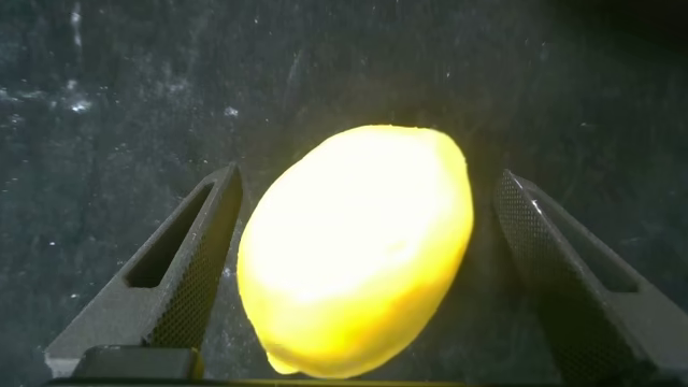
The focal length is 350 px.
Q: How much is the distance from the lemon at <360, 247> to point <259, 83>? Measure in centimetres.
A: 9.0
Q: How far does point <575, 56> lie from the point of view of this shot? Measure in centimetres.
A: 13.2
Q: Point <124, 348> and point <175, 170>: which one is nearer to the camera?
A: point <124, 348>
